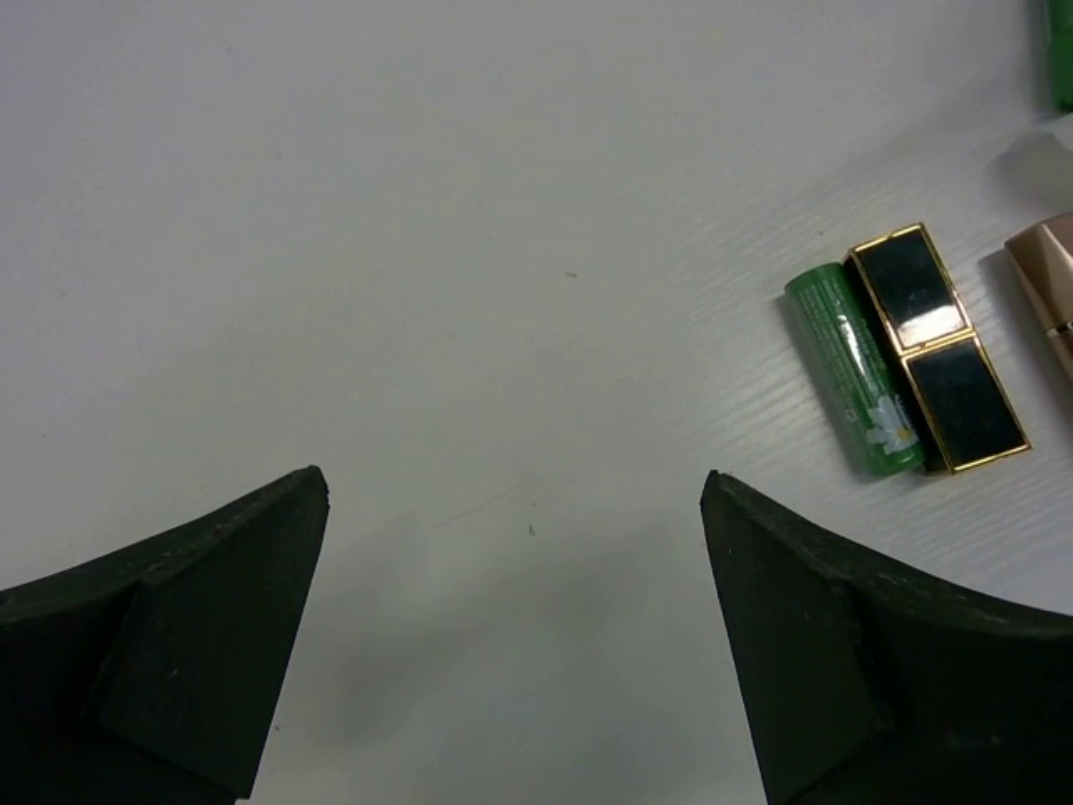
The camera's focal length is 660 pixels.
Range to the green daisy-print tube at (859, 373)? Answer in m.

0.201 m

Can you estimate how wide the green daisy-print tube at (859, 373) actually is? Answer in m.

0.017 m

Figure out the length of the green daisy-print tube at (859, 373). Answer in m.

0.067 m

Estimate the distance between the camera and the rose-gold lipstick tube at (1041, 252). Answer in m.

0.195 m

